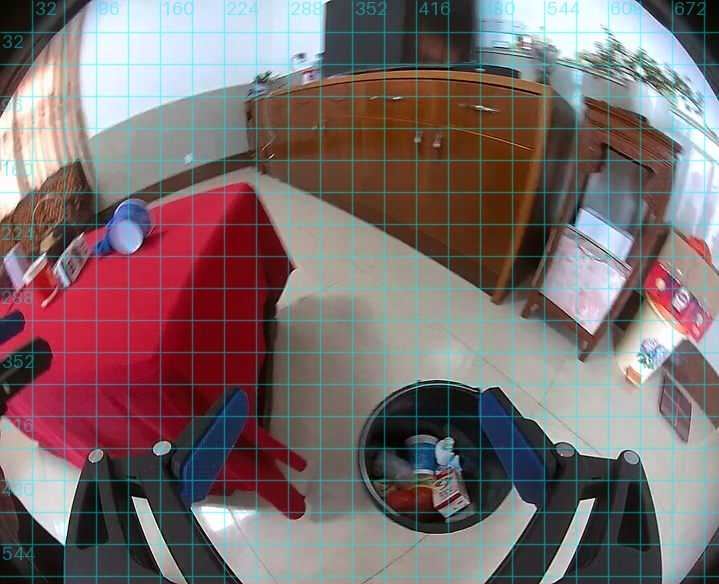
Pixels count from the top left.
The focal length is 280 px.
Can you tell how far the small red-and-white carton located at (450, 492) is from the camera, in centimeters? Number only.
38
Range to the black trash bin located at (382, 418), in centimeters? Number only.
41
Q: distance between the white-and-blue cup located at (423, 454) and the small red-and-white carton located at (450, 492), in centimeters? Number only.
12
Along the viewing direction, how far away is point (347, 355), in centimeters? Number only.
77
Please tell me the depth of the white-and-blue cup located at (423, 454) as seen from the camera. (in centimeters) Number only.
49
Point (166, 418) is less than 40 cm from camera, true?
Yes.
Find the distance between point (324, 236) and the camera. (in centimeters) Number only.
129
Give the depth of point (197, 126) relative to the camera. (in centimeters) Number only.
192
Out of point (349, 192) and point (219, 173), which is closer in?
point (349, 192)
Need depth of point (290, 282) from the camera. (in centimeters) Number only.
102
